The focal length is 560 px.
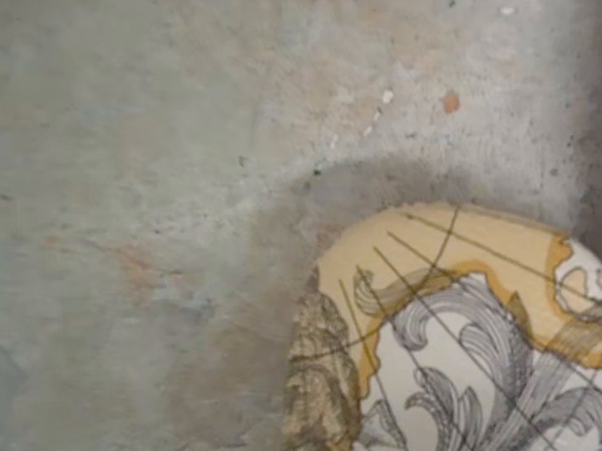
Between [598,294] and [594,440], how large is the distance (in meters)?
0.021

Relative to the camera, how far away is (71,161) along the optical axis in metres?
0.122

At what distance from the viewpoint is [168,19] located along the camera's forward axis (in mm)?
119

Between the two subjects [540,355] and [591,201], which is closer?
[540,355]

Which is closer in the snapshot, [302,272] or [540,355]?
[540,355]

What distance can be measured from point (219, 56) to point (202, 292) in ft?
0.133

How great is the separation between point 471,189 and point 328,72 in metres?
0.033

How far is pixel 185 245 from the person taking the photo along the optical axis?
11.9cm

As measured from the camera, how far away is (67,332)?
0.123 metres

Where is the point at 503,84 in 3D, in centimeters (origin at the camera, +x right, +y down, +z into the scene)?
(3.9, -2.6, 11.0)

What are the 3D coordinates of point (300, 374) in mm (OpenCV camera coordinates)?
(0, 23, 91)

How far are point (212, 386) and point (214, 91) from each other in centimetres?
5.2

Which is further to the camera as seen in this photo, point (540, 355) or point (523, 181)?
point (523, 181)

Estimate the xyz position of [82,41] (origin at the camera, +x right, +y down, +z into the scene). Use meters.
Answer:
(-0.035, -0.028, 0.121)

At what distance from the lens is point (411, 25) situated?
0.369ft

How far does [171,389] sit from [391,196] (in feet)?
0.186

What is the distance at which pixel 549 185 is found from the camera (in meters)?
0.108

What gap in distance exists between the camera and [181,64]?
119 millimetres

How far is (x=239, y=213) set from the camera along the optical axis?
0.386 feet

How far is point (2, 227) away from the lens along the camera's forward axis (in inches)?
4.89

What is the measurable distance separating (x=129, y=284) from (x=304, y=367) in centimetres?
4.5
